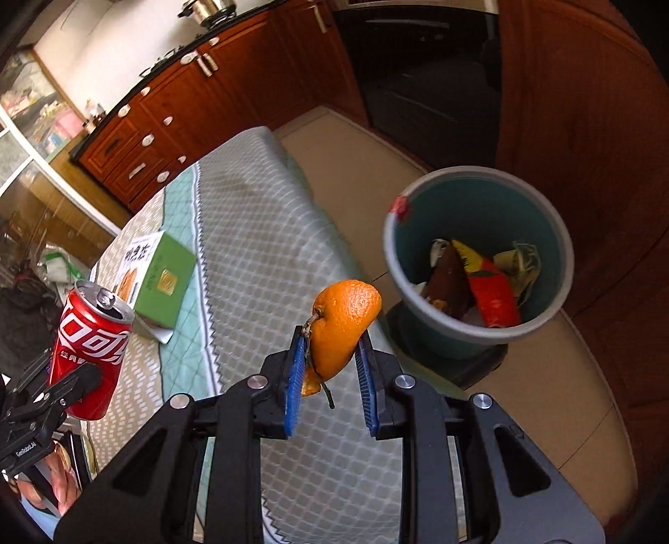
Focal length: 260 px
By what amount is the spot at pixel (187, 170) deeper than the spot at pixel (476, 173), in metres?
The spot at pixel (187, 170) is 0.149 m farther back.
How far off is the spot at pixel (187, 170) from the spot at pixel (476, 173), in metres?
My estimate is 0.510 m.
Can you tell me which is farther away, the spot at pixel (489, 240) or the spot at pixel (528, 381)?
The spot at pixel (528, 381) is the farther one.
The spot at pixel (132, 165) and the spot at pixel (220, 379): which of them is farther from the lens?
It's the spot at pixel (132, 165).
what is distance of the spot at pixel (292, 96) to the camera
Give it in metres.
Estimated at 1.118 m.
